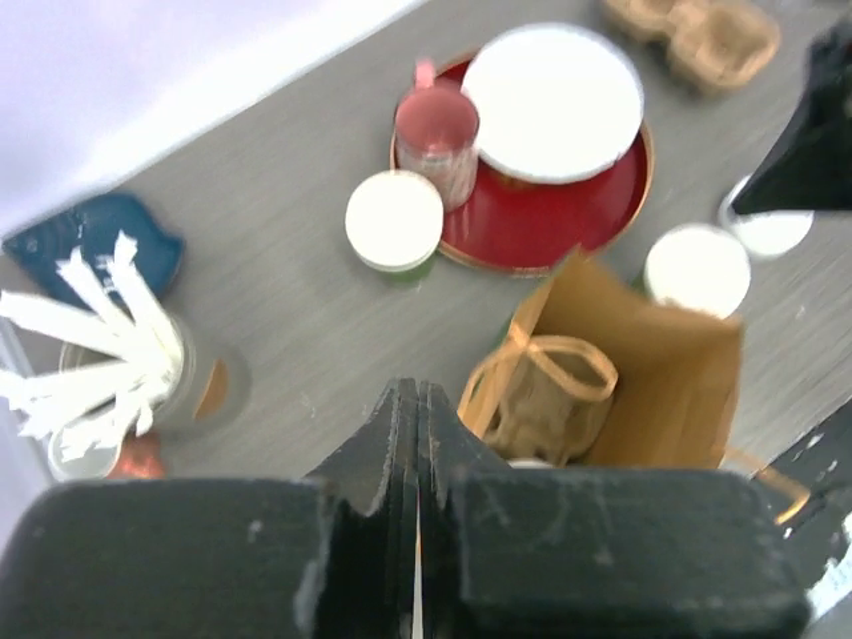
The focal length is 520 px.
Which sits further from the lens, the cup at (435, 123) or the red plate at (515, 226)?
the red plate
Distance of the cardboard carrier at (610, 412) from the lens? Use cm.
roughly 51.9 cm
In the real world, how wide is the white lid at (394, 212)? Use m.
roughly 0.090 m
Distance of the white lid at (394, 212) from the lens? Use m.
roughly 0.487 m
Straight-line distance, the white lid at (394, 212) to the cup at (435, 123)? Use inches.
roughly 4.1 in
